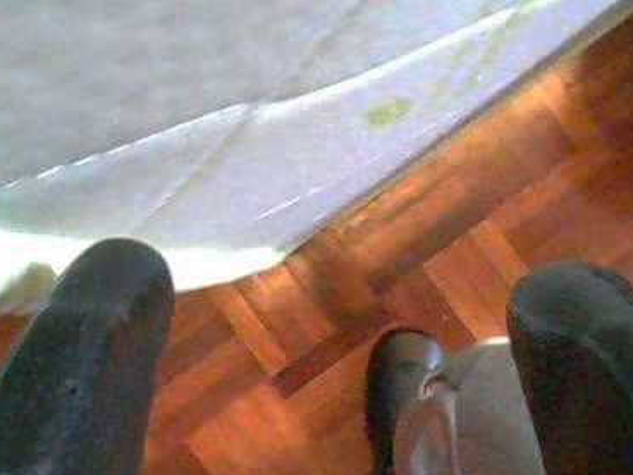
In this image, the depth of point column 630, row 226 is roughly 25.6 inches.
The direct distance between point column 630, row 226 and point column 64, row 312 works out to 25.8 inches.
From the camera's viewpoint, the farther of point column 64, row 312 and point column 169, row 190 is point column 169, row 190.
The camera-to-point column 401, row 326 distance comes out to 25.5 inches.
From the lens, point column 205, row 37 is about 3.9 inches away.
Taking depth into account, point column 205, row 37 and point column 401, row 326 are 22.4 inches apart.
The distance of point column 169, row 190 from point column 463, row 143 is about 20.4 inches.
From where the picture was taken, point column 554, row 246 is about 25.6 inches away.
